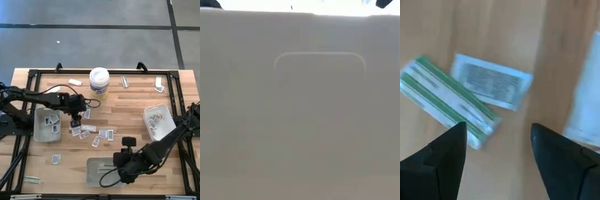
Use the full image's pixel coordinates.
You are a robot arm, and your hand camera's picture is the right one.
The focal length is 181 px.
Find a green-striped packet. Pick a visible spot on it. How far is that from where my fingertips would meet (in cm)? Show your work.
Where the fingertips would meet: at (502, 132), depth ≈ 11.0 cm
Green-striped packet: at (446, 101), depth ≈ 14.7 cm
Forward = object depth - fingertip depth = 14.7 - 11.0 = 3.7 cm
Right of the fingertips ≈ -4.2 cm
Down from the fingertips ≈ -1.9 cm
Distance = sqrt(forward^2 + right^2 + down^2) = sqrt(3.7^2 + (-4.2)^2 + (-1.9)^2) = 5.9 cm
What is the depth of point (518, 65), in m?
0.147
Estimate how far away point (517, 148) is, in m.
0.144
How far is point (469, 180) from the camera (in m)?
0.145
